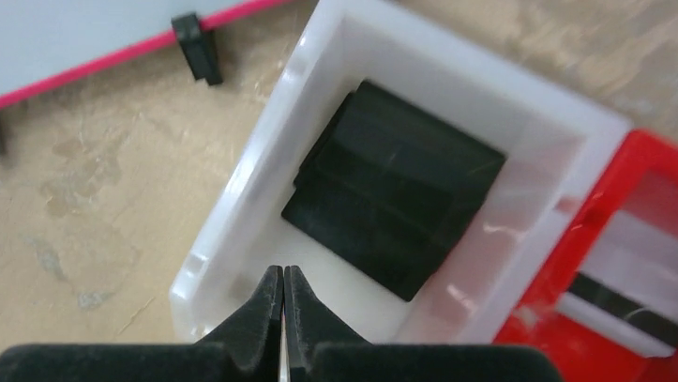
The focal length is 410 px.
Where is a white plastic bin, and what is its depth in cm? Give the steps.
Pixel: (557, 135)
Opposite edges: (246, 147), (522, 290)
Size in pixels = sqrt((522 - 246)^2 + (290 - 147)^2) = 311 px
True size ≈ 11.7 cm
Distance from the camera = focal length * true size / size in pixels = 410 * 11.7 / 311 = 15.4 cm
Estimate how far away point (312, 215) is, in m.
0.223
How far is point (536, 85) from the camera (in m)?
0.143
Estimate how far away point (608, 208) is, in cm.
14.1
